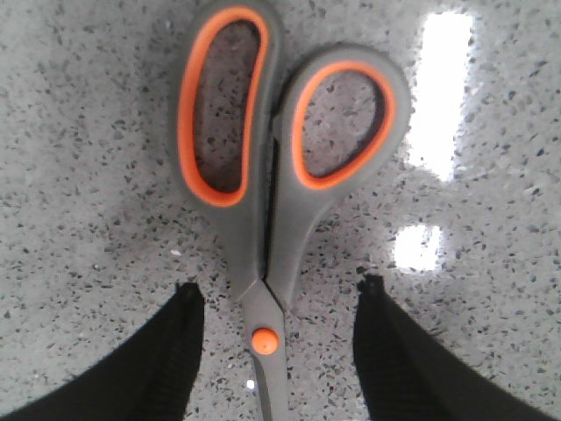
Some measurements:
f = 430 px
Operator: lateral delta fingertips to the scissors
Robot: For the fingers to line up with the scissors, the hand should shift 0.5 cm left.
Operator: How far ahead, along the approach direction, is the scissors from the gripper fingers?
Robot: Along where the gripper points, the separation between its tips and the scissors is 4.3 cm.
